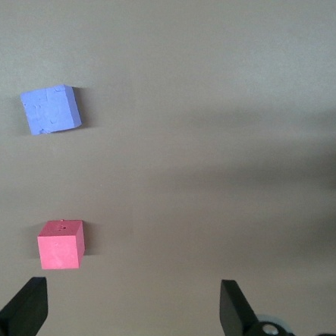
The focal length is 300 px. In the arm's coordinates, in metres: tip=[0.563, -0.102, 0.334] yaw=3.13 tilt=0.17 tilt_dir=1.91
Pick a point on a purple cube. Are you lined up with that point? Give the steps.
Purple cube: pixel (49, 110)
Spot straight below the gripper: (133, 172)
Error right in the picture ≈ -0.112 m
Error up in the picture ≈ 0.105 m
Picture right, in the arm's axes = (cos(yaw), sin(yaw)) = (cos(3.13), sin(3.13)) = (-1.000, 0.012)
Picture up, in the arm's axes = (-sin(yaw), cos(yaw)) = (-0.012, -1.000)
Move = error right × picture right + error up × picture up = -0.112 × (-1.000, 0.012) + 0.105 × (-0.012, -1.000) = (0.111, -0.106) m
Goal = tip + move = (0.563, -0.102) + (0.111, -0.106) = (0.674, -0.208) m
Distance to move = √(0.111² + (-0.106)²) = 0.153 m
Lined up (within 0.02 m)? 0.153 ≥ 0.02, so no
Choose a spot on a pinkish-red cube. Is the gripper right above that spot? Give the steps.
Pinkish-red cube: pixel (60, 244)
Spot straight below the gripper: (133, 172)
Error right in the picture ≈ -0.119 m
Error up in the picture ≈ -0.100 m
Picture right, in the arm's axes = (cos(yaw), sin(yaw)) = (cos(3.13), sin(3.13)) = (-1.000, 0.012)
Picture up, in the arm's axes = (-sin(yaw), cos(yaw)) = (-0.012, -1.000)
Move = error right × picture right + error up × picture up = -0.119 × (-1.000, 0.012) + (-0.100) × (-0.012, -1.000) = (0.120, 0.099) m
Goal = tip + move = (0.563, -0.102) + (0.120, 0.099) = (0.683, -0.003) m
Distance to move = √(0.120² + 0.099²) = 0.156 m
Lined up (within 0.02 m)? 0.156 ≥ 0.02, so no
